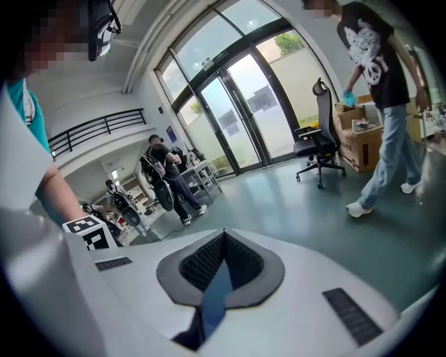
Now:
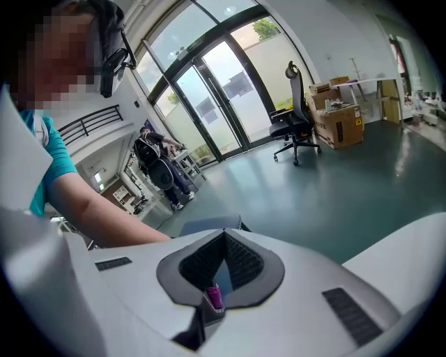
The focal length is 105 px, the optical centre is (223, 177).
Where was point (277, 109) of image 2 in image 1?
[301, 126]
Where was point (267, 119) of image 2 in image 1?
[290, 136]
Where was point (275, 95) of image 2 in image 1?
[299, 111]
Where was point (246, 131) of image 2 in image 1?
[267, 146]
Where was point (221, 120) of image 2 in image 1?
[242, 133]
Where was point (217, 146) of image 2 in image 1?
[236, 159]
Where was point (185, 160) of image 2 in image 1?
[203, 170]
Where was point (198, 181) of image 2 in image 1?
[214, 193]
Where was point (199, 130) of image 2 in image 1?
[220, 141]
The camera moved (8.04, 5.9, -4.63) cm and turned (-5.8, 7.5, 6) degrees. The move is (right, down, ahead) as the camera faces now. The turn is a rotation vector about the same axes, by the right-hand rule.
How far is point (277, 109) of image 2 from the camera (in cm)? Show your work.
In image 1: (301, 126)
Lens distortion: too large to triangulate
Depth ≈ 174.4 cm
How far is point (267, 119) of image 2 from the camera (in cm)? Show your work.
In image 1: (290, 136)
Lens distortion: too large to triangulate
Depth ≈ 193.5 cm
